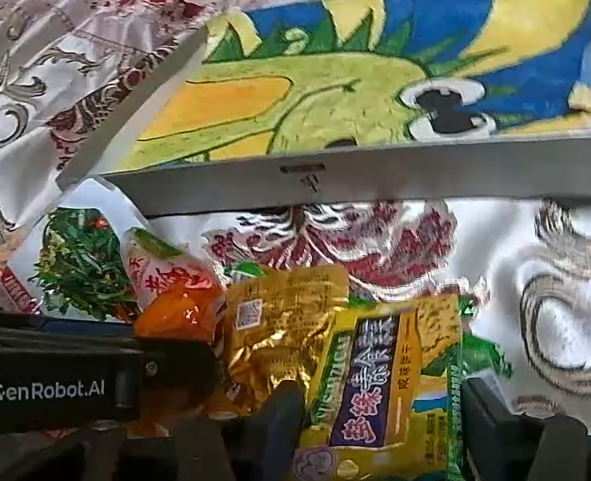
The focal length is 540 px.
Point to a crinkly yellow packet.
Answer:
(383, 401)

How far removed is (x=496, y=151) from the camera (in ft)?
0.748

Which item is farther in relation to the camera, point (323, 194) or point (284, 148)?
point (284, 148)

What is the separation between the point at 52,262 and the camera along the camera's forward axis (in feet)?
0.820

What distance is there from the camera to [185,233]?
30.3 cm

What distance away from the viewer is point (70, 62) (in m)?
0.521

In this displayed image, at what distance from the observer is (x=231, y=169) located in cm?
28.1

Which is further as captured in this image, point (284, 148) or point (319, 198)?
point (284, 148)

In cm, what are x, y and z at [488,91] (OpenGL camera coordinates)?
(11.9, 9.6, -32.1)

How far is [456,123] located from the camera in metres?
0.301

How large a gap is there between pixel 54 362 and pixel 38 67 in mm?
470

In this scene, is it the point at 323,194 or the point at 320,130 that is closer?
the point at 323,194

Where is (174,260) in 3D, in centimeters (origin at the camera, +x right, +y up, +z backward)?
(-5.5, -0.9, -24.4)

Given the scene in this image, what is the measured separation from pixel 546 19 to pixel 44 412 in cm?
40.9

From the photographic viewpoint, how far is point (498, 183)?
23.9 cm

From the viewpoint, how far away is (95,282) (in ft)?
0.829

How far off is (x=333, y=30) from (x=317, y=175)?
9.28 inches

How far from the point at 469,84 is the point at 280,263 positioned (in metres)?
0.177
